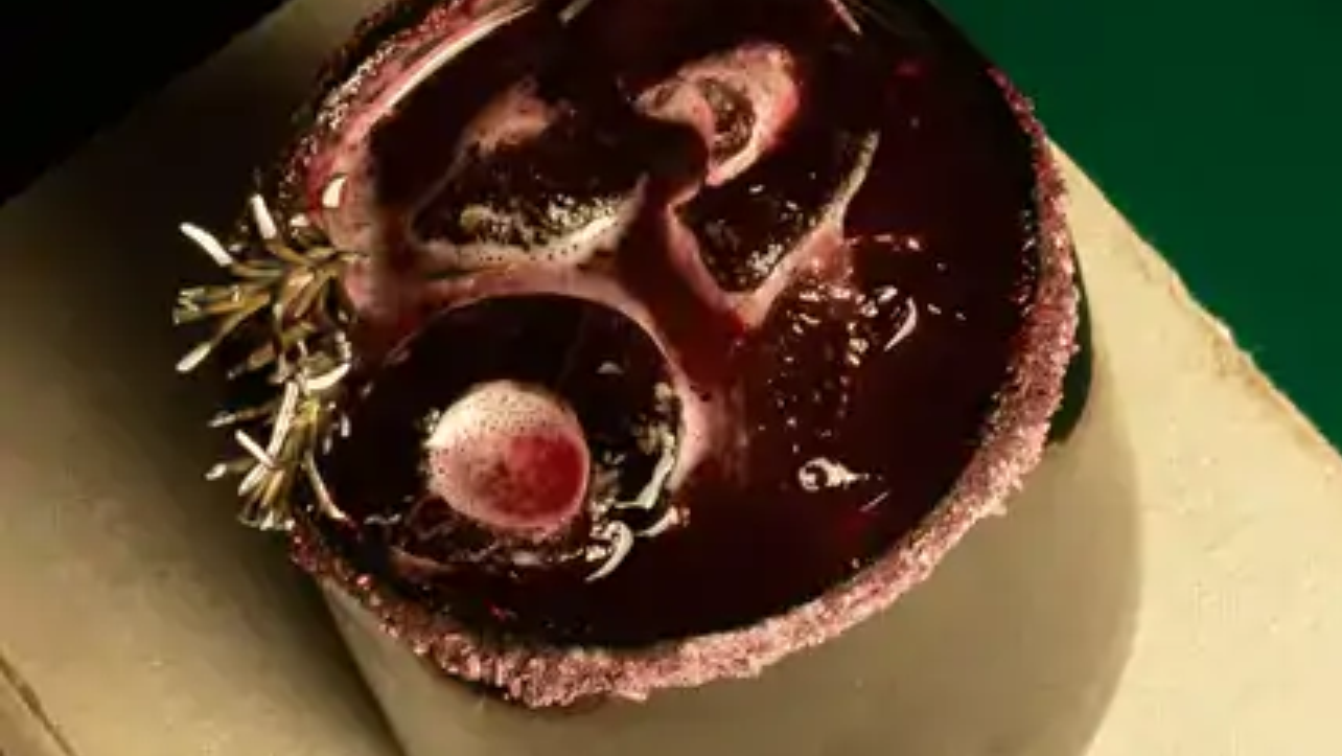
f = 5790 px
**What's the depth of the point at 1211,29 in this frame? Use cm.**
74.1 cm.

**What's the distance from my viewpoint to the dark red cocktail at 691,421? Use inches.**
21.9 in.

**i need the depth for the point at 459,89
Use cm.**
57.5 cm.

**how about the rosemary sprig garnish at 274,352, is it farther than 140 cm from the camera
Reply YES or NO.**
NO.

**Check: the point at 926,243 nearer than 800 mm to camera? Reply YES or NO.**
YES.

